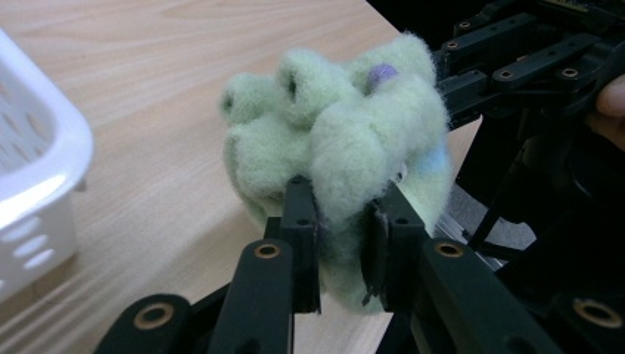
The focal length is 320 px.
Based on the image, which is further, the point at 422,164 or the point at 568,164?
the point at 568,164

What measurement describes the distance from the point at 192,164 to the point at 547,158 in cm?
24.3

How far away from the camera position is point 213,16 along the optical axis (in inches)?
10.13

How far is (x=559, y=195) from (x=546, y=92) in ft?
0.645

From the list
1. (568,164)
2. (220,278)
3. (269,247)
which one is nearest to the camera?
(269,247)

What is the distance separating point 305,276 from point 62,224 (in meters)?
0.085

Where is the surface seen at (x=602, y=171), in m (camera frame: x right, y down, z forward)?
(0.266, -0.004, 0.289)

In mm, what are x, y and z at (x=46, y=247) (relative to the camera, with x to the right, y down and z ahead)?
(-88, 24, 105)

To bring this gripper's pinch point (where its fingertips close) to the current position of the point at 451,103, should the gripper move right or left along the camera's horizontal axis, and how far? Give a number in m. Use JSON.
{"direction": "right", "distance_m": 0.050}

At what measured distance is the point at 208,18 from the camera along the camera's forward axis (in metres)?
0.254

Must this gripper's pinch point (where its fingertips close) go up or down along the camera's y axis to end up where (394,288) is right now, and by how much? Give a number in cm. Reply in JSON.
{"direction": "down", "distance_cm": 2.0}

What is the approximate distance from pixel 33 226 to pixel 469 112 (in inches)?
6.55

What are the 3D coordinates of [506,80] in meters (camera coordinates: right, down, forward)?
(0.083, -0.041, 0.134)

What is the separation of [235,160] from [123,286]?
84 millimetres

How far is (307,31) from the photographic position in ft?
1.024

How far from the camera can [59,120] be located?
7.5 centimetres

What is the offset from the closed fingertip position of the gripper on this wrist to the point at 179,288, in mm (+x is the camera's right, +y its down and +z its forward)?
(-70, 44, 31)

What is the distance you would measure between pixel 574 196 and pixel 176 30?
34.8cm

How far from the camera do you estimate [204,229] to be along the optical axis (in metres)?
0.163

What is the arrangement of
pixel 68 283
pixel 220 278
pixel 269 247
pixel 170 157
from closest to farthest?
pixel 269 247 → pixel 68 283 → pixel 220 278 → pixel 170 157

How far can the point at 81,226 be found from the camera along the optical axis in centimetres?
13.8

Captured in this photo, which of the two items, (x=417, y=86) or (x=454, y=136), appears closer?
(x=417, y=86)

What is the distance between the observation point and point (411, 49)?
132 mm

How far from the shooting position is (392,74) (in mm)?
97

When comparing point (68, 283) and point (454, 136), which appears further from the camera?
point (454, 136)

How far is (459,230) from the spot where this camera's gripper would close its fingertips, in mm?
1374

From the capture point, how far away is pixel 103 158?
15.8cm
